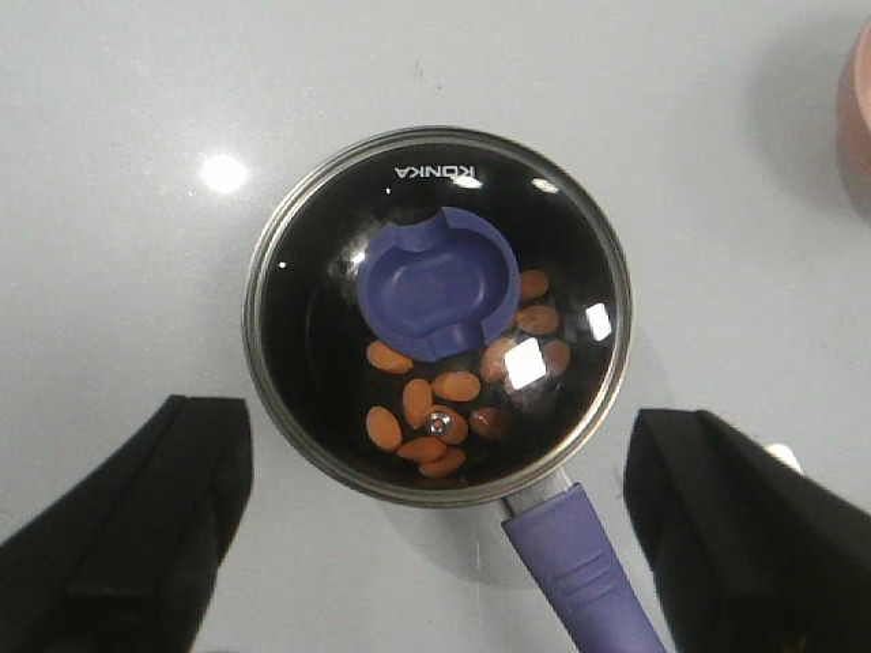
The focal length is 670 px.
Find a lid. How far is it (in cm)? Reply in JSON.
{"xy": [440, 306], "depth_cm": 25.0}
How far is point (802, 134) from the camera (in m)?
0.401
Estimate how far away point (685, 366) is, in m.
0.375
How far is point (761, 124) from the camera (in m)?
0.403
